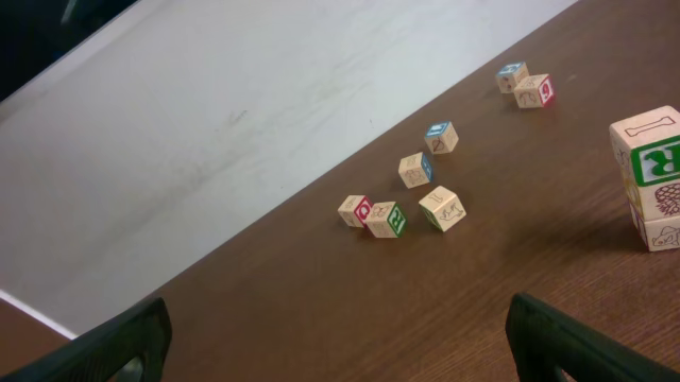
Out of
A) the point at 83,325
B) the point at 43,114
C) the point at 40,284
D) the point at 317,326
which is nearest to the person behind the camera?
the point at 317,326

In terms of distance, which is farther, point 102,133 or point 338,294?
point 102,133

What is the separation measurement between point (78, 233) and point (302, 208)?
390 mm

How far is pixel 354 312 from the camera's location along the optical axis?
13.28 inches

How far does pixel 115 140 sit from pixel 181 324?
1.006 ft

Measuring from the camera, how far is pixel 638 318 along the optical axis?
20.7 centimetres

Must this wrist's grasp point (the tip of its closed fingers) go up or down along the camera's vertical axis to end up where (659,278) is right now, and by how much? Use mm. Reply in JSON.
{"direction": "down", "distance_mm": 21}

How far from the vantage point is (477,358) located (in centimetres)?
24.1

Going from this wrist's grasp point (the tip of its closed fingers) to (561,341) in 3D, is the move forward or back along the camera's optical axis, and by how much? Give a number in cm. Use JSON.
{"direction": "back", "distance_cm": 2.2}

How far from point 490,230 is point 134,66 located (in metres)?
0.539

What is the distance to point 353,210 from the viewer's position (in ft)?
1.390

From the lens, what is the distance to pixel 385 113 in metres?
0.619

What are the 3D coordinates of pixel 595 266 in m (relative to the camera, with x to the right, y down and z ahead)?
(0.182, 0.054, 0.244)

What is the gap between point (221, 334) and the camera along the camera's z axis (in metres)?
0.431

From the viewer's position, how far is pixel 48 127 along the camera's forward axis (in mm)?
521

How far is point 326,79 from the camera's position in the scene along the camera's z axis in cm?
57.7

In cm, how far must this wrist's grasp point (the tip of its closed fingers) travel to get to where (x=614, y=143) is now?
21.9

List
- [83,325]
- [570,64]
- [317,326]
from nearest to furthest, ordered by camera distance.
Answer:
1. [317,326]
2. [570,64]
3. [83,325]

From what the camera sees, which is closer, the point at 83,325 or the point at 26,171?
the point at 26,171

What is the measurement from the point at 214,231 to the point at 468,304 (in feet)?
1.622

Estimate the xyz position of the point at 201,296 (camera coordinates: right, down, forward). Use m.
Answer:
(-0.220, 0.164, 0.540)

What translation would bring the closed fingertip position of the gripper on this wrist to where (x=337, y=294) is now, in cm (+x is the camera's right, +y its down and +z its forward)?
(-0.3, 7.7, 27.6)

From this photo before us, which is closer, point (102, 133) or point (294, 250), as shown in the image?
point (294, 250)

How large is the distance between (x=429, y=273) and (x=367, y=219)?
0.328 ft

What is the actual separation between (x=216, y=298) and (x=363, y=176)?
288mm

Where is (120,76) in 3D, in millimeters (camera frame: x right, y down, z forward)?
(-333, -174, 516)

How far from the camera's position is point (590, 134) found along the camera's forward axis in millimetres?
346
